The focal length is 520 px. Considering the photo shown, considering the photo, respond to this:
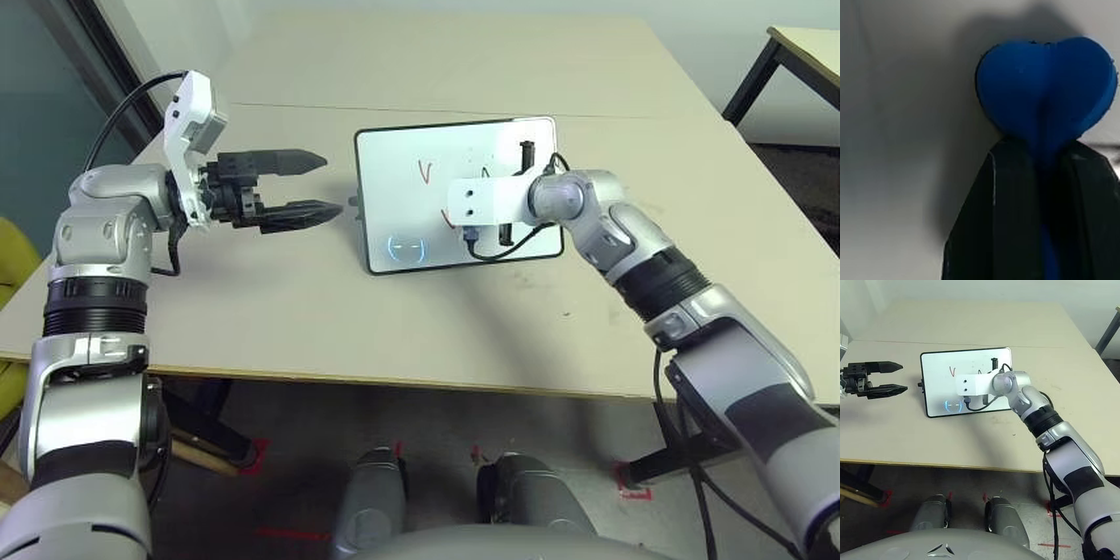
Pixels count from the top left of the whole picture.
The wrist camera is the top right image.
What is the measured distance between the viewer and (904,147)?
131mm

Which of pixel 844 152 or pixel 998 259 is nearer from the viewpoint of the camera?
pixel 998 259

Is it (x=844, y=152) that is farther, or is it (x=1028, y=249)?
(x=844, y=152)

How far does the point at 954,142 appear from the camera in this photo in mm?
133

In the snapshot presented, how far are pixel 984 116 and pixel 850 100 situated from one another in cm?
3.3

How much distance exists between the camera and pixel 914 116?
12.9 centimetres

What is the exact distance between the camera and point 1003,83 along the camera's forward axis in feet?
0.390

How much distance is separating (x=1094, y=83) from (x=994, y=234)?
45mm

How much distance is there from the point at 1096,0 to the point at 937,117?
0.159 ft

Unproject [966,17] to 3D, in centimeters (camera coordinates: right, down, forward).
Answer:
(-0.3, -2.9, 12.3)

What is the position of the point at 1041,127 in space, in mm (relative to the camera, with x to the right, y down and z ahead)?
(14, -3, 117)

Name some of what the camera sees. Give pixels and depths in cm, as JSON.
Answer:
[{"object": "eraser", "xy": [1046, 96], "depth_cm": 11.6}]

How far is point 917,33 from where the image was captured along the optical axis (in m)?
0.122

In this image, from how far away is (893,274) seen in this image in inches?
5.49

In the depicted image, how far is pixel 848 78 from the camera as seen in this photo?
123 mm

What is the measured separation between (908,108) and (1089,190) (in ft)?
0.169

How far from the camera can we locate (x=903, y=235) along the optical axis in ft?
0.451
